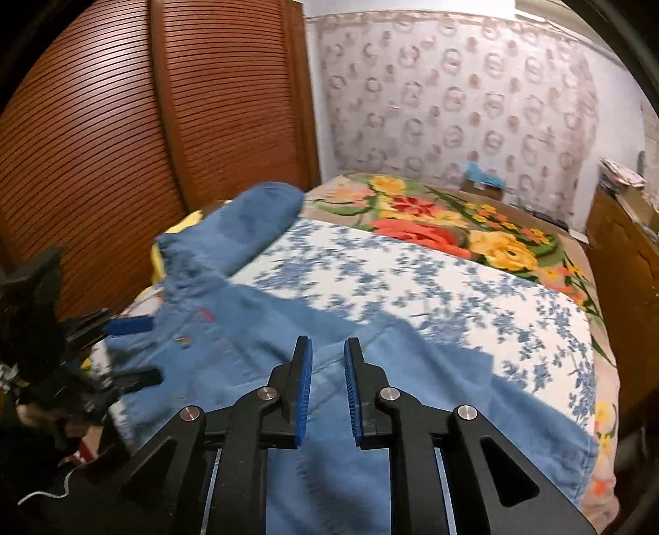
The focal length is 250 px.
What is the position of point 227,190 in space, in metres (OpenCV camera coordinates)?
(-0.395, -0.390, 0.945)

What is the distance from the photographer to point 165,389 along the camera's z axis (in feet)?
0.702

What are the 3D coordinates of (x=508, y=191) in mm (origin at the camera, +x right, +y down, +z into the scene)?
(1380, -718, 1493)

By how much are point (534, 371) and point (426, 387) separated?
0.147 metres

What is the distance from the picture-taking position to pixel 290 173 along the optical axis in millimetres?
1239

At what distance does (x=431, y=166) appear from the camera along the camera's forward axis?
5.728ft

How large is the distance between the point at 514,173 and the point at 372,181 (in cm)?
116.7

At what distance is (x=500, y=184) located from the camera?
1.429 m

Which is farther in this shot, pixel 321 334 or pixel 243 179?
pixel 243 179

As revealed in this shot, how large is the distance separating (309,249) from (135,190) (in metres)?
0.648

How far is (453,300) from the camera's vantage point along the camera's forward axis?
0.313 meters

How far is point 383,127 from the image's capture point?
174.8cm

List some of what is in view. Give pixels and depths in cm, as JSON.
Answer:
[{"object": "floral blanket", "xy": [449, 222], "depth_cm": 96.4}]

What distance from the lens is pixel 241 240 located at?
0.416m

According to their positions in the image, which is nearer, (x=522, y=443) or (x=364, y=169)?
(x=522, y=443)

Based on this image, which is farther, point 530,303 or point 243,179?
point 243,179

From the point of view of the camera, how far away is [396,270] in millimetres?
367

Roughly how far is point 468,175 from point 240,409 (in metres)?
2.047
